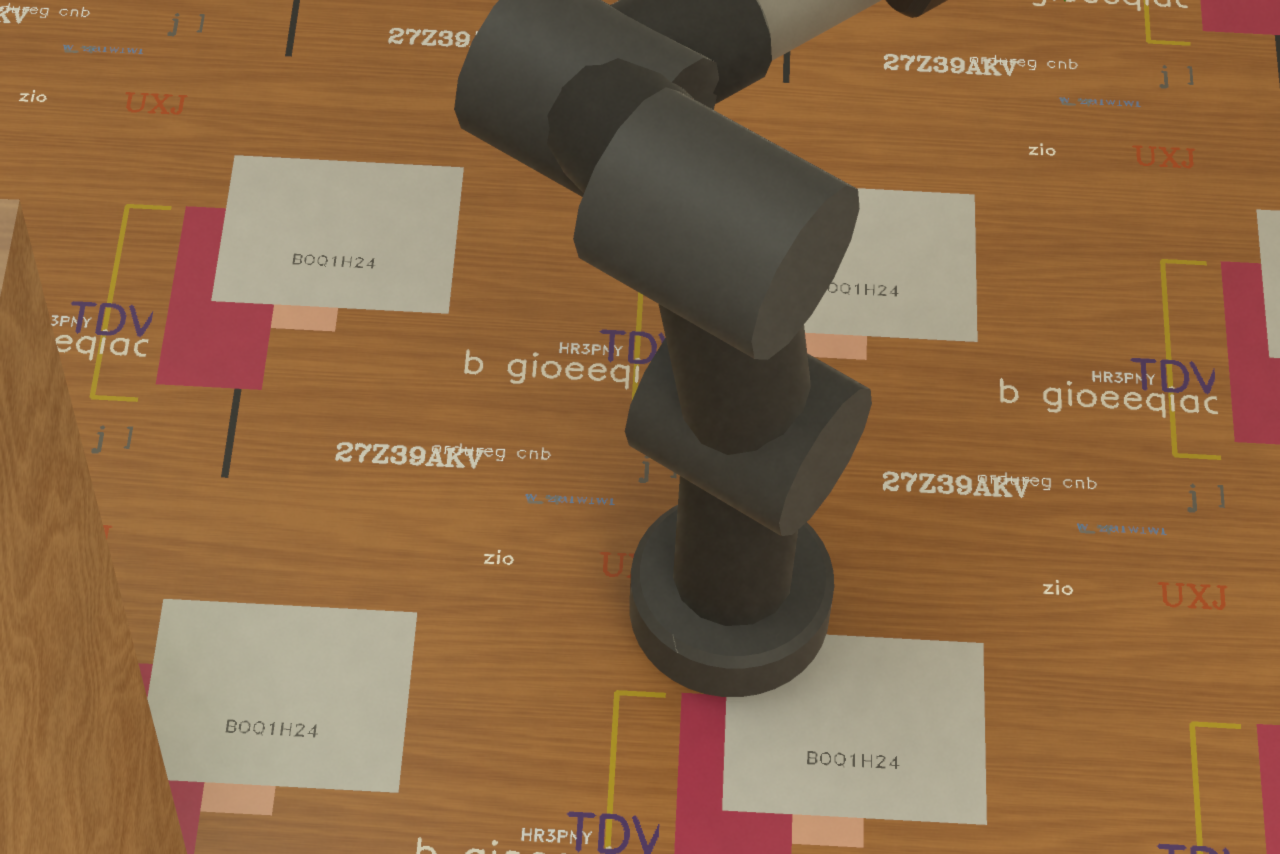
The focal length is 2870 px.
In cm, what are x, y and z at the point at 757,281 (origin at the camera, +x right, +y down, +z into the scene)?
(4.0, -4.9, 97.6)

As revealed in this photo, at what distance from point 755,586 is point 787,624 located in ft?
0.12

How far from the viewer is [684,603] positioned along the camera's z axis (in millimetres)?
1274

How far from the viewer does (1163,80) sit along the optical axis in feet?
4.89

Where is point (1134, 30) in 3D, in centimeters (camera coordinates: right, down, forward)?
(26.0, -20.9, 151.0)

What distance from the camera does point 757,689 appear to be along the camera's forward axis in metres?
1.28

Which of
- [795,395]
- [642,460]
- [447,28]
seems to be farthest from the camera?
[447,28]

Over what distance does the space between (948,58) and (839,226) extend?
510mm

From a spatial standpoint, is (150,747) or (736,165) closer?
(150,747)

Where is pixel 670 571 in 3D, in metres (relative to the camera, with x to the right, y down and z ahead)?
(0.014, 0.065, 1.283)

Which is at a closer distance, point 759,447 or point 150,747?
point 150,747

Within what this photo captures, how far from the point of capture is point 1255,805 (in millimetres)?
1265

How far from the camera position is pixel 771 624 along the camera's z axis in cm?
126.9

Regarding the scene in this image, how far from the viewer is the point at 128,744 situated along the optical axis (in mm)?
832

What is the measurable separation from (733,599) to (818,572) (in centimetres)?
5.4

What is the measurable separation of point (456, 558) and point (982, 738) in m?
0.25

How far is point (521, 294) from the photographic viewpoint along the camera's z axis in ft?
4.62

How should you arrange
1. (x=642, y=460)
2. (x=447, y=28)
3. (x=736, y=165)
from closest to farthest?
(x=736, y=165), (x=642, y=460), (x=447, y=28)

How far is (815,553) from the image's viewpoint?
4.231 ft

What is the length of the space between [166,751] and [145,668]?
4.3 cm

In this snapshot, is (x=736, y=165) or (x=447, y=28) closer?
(x=736, y=165)

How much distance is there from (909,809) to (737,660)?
0.10 meters

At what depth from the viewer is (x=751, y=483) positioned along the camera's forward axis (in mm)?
1145
